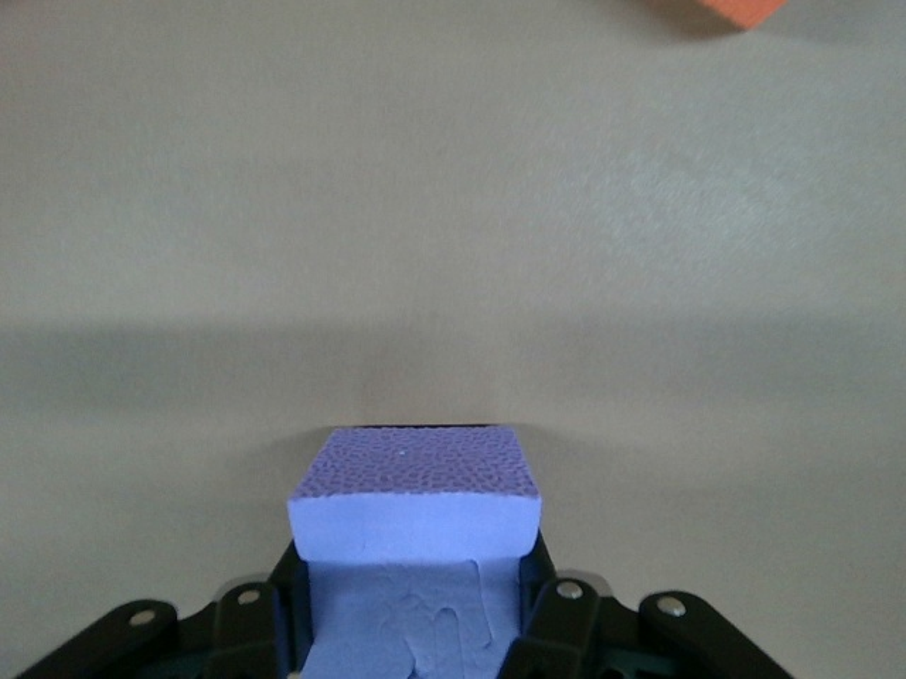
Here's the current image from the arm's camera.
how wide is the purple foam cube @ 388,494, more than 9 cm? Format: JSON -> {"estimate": false}
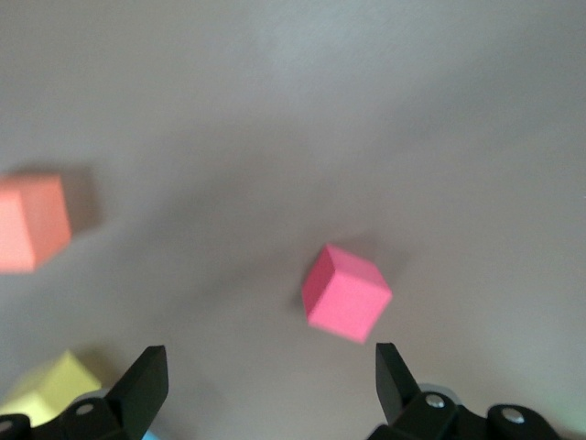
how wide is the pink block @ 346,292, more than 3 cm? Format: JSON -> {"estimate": true}
